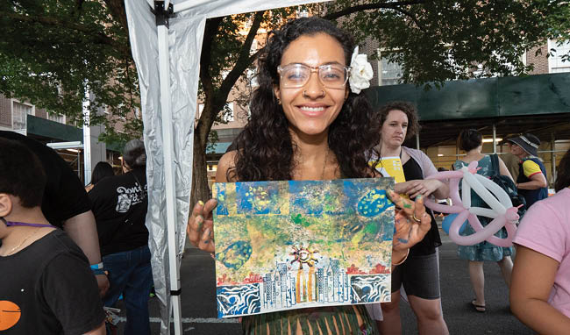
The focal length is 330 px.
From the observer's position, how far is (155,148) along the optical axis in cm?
272

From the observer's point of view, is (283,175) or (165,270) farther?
(165,270)

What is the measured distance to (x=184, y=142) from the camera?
298 centimetres

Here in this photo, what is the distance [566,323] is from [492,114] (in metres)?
11.1

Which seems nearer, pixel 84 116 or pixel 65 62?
pixel 65 62

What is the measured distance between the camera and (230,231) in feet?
3.29

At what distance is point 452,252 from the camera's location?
21.5 ft

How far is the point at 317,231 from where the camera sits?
1.04 m

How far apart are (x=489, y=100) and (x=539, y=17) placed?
4403mm

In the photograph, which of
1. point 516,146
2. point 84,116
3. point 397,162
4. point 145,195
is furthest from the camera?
point 84,116

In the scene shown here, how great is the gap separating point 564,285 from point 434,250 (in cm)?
131

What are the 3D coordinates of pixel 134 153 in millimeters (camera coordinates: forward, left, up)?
(3363, 1532, 138)

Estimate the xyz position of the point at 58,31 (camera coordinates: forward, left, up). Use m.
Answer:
(6.58, 4.52, 2.72)

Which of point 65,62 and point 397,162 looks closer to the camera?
point 397,162

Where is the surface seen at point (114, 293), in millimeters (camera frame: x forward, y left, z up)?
(2934, 1516, -1118)

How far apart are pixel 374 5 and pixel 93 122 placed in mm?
8220

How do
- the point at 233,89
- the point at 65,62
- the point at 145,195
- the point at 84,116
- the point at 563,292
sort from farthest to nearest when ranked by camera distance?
1. the point at 233,89
2. the point at 84,116
3. the point at 65,62
4. the point at 145,195
5. the point at 563,292

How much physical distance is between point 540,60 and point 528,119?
288 centimetres

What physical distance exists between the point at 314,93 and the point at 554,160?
1541 cm

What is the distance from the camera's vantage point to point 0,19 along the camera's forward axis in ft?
17.9

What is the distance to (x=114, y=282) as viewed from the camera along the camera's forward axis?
2.96 metres

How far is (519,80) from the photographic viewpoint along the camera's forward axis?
10.2 metres

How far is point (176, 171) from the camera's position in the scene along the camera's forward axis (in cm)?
289
